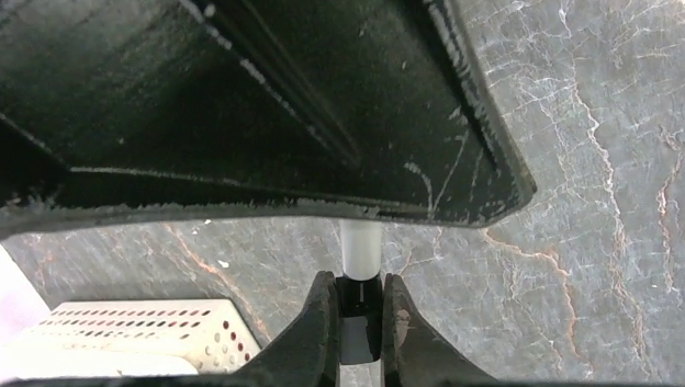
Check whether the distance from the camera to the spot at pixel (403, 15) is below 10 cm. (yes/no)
Yes.
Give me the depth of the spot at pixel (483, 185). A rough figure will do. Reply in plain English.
8 cm from the camera.
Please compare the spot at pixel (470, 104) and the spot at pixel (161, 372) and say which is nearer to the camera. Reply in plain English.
The closer one is the spot at pixel (470, 104).
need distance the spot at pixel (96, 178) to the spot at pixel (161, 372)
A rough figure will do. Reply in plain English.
Best guess: 41 cm.
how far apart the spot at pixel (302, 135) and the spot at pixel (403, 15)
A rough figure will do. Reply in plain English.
That's roughly 2 cm.
